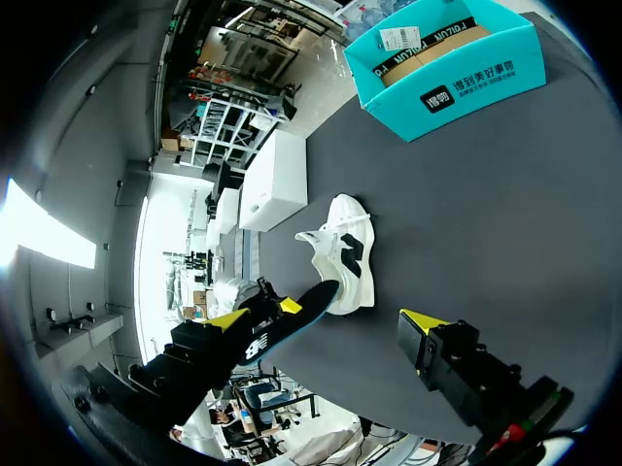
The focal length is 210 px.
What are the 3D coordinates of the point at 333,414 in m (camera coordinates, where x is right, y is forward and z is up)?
(0.081, 1.492, -1.767)

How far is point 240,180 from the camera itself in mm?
3855

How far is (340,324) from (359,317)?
0.238ft

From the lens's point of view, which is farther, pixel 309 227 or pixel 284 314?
pixel 309 227

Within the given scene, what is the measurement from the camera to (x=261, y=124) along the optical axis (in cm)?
313.0

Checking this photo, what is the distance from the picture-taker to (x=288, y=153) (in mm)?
696

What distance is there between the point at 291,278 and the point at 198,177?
4.951m

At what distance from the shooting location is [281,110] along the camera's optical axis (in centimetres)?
281.7

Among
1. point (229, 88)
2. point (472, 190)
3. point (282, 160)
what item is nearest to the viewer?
point (472, 190)

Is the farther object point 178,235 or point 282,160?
point 178,235

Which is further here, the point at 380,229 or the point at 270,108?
the point at 270,108

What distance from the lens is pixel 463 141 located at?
0.299m

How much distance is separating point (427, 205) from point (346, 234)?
0.186m

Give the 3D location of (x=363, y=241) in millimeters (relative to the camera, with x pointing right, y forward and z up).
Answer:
(86, 454, -5)

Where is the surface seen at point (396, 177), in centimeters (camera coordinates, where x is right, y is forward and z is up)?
(15.9, 42.8, 14.0)

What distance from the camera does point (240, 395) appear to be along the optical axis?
4.945ft

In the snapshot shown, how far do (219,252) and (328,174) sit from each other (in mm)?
2031

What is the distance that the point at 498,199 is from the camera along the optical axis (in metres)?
0.249

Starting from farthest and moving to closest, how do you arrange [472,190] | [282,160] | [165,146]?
[165,146], [282,160], [472,190]

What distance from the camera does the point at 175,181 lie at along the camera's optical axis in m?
3.896

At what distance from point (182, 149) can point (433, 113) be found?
5.601 meters

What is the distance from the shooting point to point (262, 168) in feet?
2.827

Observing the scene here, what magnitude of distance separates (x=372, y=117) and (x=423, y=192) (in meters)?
0.284
